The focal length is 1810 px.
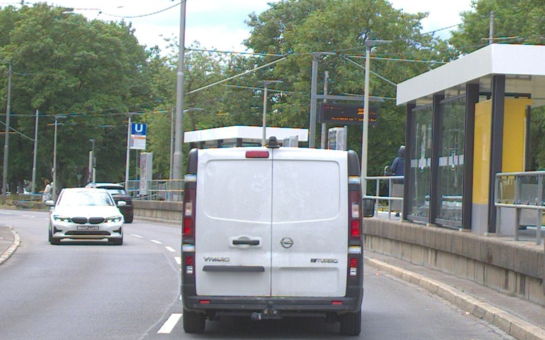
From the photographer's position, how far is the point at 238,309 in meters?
17.5

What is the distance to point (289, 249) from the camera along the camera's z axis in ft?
57.3

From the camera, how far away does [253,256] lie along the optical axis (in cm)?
1752

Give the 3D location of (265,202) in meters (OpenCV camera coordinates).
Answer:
(-0.07, 0.31, 17.54)

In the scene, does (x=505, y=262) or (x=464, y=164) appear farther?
(x=464, y=164)

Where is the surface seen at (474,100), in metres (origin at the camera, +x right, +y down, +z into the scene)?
(3.35, -1.15, 29.94)

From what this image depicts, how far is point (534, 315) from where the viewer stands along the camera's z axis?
65.7 feet

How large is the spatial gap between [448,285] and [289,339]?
8884mm

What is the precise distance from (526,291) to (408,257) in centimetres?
1253

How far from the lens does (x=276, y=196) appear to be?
57.6ft

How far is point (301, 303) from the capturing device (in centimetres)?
1745

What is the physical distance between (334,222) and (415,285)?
37.9 ft

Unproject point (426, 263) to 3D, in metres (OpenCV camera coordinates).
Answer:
(2.84, 1.73, 33.39)

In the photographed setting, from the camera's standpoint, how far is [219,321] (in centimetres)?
1838

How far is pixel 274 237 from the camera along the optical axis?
57.4ft

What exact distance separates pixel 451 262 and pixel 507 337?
475 inches

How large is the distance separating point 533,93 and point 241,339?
11559 mm

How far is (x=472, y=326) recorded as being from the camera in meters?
20.3

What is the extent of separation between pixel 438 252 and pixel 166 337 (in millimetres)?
15115
